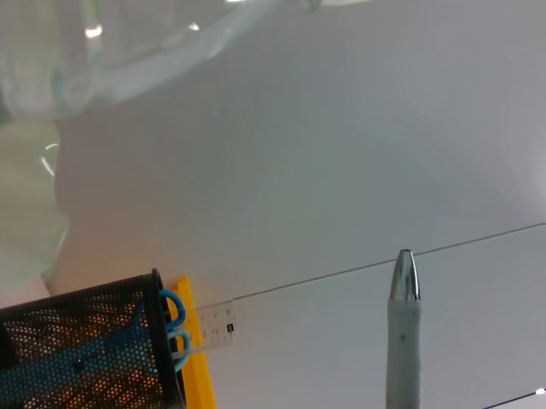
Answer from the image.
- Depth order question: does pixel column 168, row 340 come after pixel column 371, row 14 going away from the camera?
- no
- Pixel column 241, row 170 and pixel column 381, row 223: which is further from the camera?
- pixel column 381, row 223
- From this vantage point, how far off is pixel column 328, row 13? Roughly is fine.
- 391 mm
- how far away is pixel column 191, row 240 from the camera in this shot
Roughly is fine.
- 482 mm
